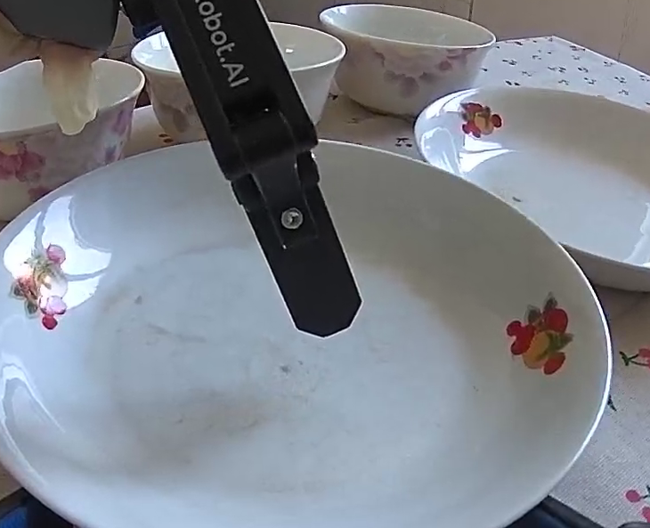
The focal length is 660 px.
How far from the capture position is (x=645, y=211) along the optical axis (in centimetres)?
32.8

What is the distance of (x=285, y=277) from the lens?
0.533ft

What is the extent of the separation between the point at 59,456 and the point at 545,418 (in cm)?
10.6

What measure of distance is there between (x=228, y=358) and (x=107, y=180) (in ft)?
0.234

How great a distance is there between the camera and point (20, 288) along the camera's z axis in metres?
0.162

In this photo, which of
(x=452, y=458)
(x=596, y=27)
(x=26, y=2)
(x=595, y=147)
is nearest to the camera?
(x=452, y=458)

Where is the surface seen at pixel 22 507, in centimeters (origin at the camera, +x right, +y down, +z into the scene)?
(-5.1, 4.1, 9.9)

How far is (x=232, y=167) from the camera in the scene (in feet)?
0.418

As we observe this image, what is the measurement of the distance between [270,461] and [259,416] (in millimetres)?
14

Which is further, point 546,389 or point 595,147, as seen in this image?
point 595,147

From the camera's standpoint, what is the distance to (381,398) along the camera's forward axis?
0.545ft

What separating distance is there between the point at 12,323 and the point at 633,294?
0.238m

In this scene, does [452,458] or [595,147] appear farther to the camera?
[595,147]

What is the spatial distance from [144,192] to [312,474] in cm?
10.6

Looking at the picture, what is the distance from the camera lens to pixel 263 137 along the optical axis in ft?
0.409

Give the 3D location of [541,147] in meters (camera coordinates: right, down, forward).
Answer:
(0.125, -0.069, 0.366)

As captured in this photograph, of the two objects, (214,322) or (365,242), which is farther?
(365,242)

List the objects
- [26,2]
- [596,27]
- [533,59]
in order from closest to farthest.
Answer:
[26,2] < [533,59] < [596,27]

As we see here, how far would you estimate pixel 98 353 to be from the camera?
0.550 feet

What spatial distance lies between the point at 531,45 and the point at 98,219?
20.13 inches

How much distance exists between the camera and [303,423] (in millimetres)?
158

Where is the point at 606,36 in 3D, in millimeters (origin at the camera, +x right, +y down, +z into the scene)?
(541, -446, 1143)

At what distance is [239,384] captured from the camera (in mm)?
166
